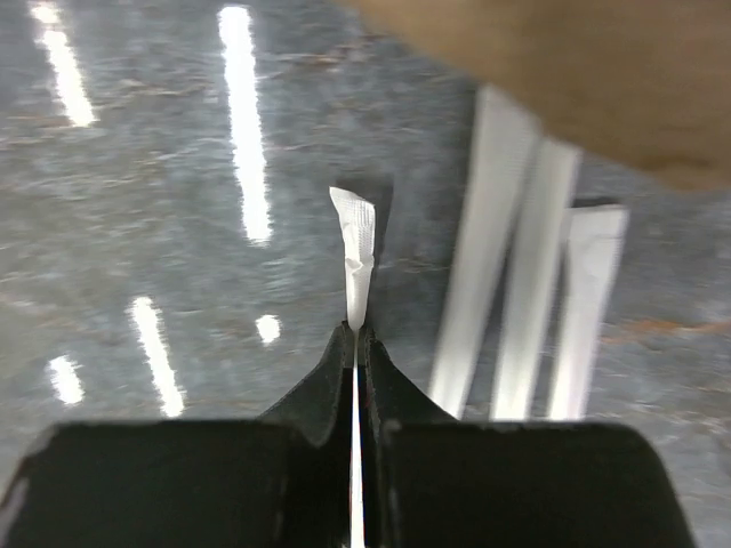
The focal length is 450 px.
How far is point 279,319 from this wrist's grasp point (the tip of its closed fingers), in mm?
29

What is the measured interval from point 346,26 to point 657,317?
4.77 inches

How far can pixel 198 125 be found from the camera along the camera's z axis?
0.395ft

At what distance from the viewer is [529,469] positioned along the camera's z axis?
0.032 meters

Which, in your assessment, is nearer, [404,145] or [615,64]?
[615,64]

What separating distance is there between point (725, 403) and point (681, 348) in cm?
3.2

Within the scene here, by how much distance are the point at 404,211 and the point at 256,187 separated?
0.142 ft

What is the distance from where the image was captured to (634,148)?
10.5 centimetres

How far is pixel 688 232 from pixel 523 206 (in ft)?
0.148

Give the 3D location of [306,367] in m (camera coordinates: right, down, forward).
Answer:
(-0.021, 0.034, 0.167)

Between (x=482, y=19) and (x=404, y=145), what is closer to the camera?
(x=482, y=19)

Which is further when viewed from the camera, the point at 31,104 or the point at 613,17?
the point at 31,104

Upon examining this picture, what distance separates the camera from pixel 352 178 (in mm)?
123

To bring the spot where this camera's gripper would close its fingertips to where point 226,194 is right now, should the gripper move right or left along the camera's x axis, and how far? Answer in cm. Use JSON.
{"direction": "left", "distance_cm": 3.8}

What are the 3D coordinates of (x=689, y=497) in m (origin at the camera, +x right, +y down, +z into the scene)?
(0.133, 0.090, 0.180)

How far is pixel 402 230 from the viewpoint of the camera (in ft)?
0.425

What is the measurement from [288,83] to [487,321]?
9.0cm

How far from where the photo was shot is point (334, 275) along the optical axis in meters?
0.142

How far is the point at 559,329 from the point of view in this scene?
141mm

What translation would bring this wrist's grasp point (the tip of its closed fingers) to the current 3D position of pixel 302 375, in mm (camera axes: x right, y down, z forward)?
(-21, 17, 21)

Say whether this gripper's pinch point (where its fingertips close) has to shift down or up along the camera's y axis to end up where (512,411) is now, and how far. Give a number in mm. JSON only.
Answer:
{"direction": "down", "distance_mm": 29}

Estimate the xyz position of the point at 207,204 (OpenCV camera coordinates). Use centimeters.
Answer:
(-4.7, -2.1, 13.4)

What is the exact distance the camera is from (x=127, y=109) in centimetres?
12.0

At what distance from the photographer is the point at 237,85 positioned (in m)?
0.113

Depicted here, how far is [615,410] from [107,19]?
196 millimetres
